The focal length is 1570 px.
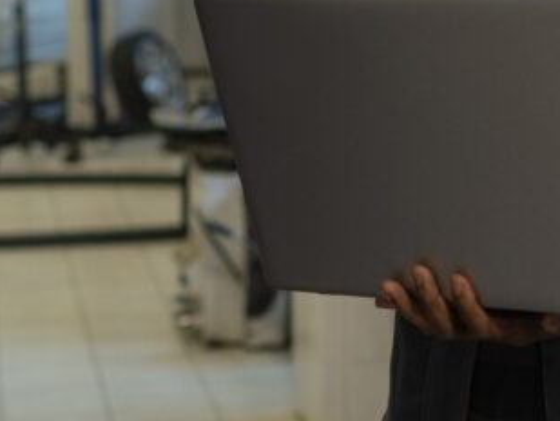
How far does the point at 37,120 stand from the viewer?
328 inches

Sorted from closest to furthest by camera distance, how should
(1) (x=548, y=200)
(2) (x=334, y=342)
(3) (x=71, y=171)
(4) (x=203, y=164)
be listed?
1. (1) (x=548, y=200)
2. (2) (x=334, y=342)
3. (4) (x=203, y=164)
4. (3) (x=71, y=171)

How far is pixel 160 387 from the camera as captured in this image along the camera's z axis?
497 cm

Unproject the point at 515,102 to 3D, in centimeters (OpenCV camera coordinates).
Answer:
(19, -9, 127)

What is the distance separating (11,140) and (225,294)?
3.07 metres

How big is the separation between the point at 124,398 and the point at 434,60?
3693 millimetres

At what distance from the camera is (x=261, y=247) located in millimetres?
1499

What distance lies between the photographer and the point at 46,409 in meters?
4.75

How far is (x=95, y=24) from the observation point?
29.2 feet

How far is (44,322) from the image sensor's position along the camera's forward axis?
568 cm

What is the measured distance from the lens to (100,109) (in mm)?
8802

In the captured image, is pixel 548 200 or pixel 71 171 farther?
pixel 71 171

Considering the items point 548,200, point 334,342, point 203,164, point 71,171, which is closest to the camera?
point 548,200

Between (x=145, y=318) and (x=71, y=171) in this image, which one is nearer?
(x=145, y=318)

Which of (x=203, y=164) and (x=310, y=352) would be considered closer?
(x=310, y=352)

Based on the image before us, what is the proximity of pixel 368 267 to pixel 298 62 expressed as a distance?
7.8 inches

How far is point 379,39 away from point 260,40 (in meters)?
0.14

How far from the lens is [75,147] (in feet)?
27.0

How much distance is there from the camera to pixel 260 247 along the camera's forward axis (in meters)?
1.49

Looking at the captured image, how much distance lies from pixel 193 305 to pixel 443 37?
4.44m

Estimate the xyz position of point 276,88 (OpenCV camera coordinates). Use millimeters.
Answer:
(-3, -110, 1413)

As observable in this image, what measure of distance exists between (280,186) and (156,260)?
518cm

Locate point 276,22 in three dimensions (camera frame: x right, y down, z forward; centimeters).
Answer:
(0, -16, 138)
